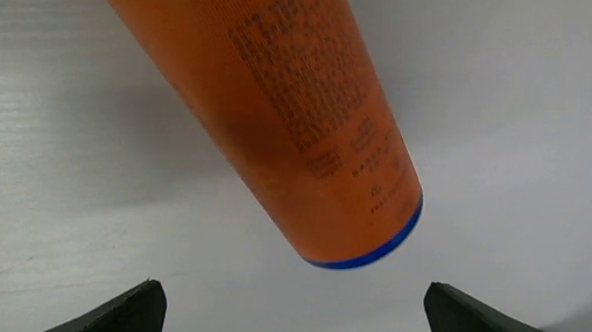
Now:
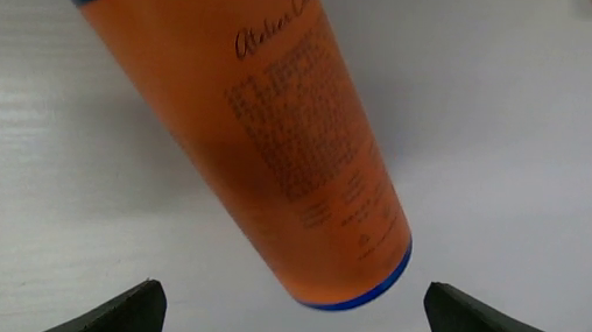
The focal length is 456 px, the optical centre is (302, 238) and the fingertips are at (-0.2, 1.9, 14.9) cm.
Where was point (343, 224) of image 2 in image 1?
[353, 173]
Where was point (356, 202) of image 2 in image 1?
[366, 150]
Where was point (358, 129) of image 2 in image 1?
[365, 74]
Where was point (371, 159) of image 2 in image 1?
[379, 105]
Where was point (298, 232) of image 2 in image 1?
[309, 183]
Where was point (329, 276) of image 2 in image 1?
[339, 231]
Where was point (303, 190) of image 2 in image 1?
[313, 137]
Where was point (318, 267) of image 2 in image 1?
[329, 221]
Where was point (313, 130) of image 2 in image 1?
[321, 73]
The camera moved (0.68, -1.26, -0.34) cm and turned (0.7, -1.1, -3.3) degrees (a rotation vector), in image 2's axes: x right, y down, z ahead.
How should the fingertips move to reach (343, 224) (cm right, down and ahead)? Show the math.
In image 1: (353, 173)
Lens distortion: small
With the camera's turn undone = (353, 173) rotated by (-0.7, 1.1, 3.3) degrees = (365, 182)
Shift in y = 182 − 224 = -42 px
Pixels from centre = 182 − 238 = -56 px
Depth = (focal length × move down − pixels from centre × move ahead) ÷ shift = (456 × (-1.26) − (-56) × (-0.34)) ÷ (-42) = (-574.56 − 19.04) ÷ (-42) = -593.6 ÷ (-42) = 14.1 cm
Right of the camera = (x − centre x) × depth ÷ focal length = (343 − 302) × 14.1 ÷ 456 = 1.3 cm
Down from the camera = (y − centre y) × depth ÷ focal length = (224 − 238) × 14.1 ÷ 456 = -0.4 cm
From the fingertips = (right, down, depth) − fingertips = (1.3, -0.4, 14.1) − (-0.2, 1.9, 14.9) = (1.5, -2.3, -0.8) cm
Would closing now pinch that exact spot? no
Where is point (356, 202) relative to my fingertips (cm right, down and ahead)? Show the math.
In image 1: (366, 150)
Lens distortion: small
With the camera's turn undone = (366, 150) rotated by (-0.7, 1.1, 3.3) degrees = (380, 160)
Shift in y = 160 − 202 = -42 px
Pixels from centre = 160 − 238 = -78 px
Depth = (focal length × move down − pixels from centre × move ahead) ÷ shift = (456 × (-1.26) − (-78) × (-0.34)) ÷ (-42) = (-574.56 − 26.52) ÷ (-42) = -601.08 ÷ (-42) = 14.3 cm
Right of the camera = (x − centre x) × depth ÷ focal length = (356 − 302) × 14.3 ÷ 456 = 1.7 cm
Down from the camera = (y − centre y) × depth ÷ focal length = (202 − 238) × 14.3 ÷ 456 = -1.1 cm
From the fingertips = (right, down, depth) − fingertips = (1.7, -1.1, 14.3) − (-0.2, 1.9, 14.9) = (1.9, -3.0, -0.6) cm
Would closing now pinch that exact spot? no
